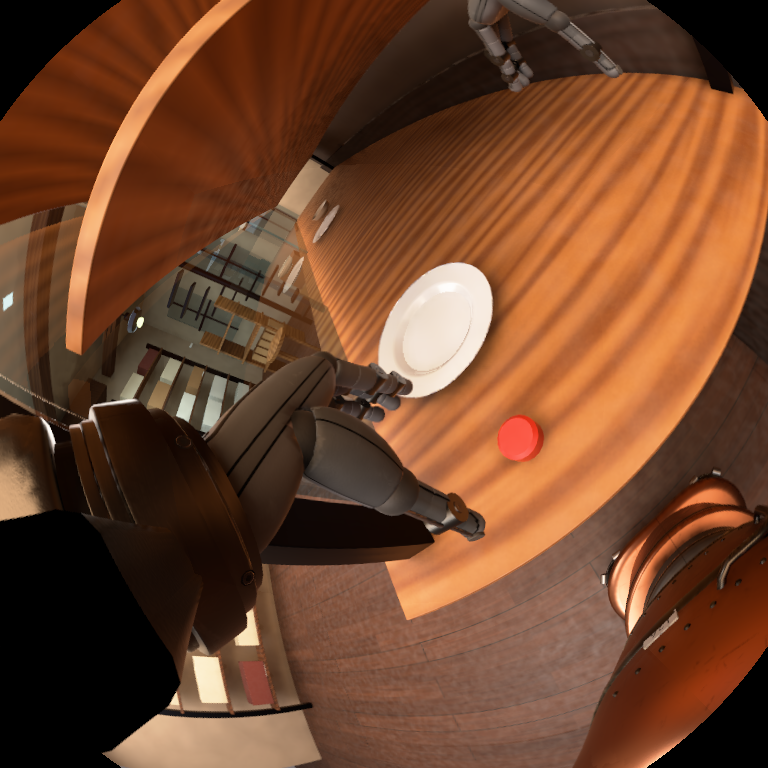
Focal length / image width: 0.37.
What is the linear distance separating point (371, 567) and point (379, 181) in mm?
2131

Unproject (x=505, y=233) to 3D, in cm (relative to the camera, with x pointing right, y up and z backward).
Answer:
(18.3, 22.7, -35.3)

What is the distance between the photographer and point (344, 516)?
0.801 ft

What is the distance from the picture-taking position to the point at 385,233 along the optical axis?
694mm

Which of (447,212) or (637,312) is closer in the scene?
(637,312)

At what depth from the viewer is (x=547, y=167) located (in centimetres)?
31.0

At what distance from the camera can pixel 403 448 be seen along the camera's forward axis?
0.38 metres

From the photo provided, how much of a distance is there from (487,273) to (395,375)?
11.10 inches

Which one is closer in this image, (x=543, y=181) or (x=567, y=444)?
(x=567, y=444)

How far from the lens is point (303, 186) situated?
3.89m

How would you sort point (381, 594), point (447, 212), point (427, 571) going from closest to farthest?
point (427, 571)
point (447, 212)
point (381, 594)

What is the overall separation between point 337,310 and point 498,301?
51.3 cm

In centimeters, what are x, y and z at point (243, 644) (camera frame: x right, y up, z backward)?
(-129.5, -240.2, -154.4)

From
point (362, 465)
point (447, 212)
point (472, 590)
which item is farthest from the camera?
point (447, 212)

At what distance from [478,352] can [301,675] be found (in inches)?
129.20

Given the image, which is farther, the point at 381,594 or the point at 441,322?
the point at 381,594

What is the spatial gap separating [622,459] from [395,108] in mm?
1729

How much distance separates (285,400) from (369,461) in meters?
0.03

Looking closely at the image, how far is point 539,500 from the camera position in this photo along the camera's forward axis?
217 millimetres

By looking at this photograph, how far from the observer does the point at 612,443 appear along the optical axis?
0.592ft

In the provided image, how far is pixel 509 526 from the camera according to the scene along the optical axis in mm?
229

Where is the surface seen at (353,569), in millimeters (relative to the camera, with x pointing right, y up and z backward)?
(-214, -1304, -1665)

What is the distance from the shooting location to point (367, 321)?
0.59 metres
